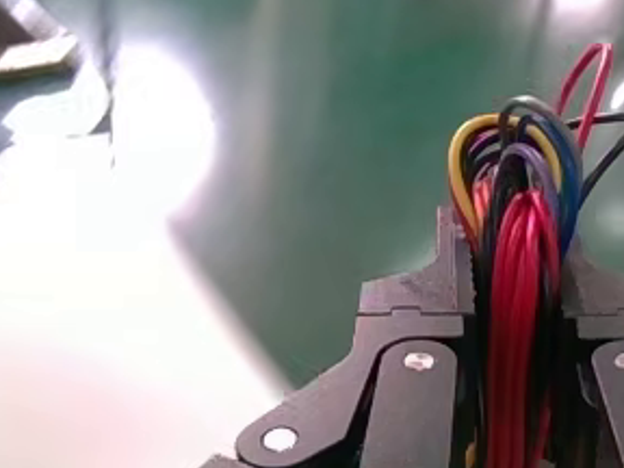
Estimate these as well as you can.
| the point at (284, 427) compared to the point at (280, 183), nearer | The point at (284, 427) |
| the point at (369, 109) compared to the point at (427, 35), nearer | The point at (369, 109) |
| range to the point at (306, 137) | 2.4 meters |
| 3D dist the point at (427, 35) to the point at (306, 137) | 0.8 meters |
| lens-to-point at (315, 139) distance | 2.4 meters |
